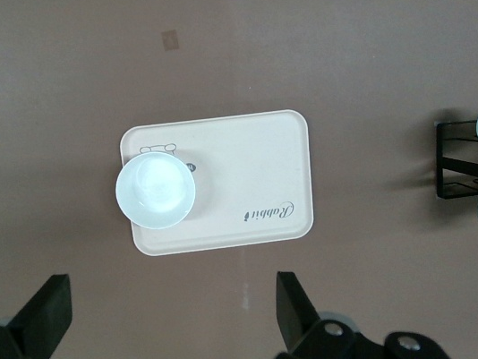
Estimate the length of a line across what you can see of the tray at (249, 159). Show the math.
Actual span: about 22.0 cm
Edges: (211, 119), (225, 246)
Span in the image = sqrt((225 - 211)^2 + (246 - 119)^2) = 128 px
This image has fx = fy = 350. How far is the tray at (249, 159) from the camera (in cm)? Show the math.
Depth = focal length * actual span / span in the image = 350 * 22.0 / 128 = 60.2 cm
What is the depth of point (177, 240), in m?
0.592
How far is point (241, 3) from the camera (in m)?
0.543
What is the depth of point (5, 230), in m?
0.580
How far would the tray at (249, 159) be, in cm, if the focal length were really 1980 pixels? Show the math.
Depth = focal length * actual span / span in the image = 1980 * 22.0 / 128 = 340.3 cm
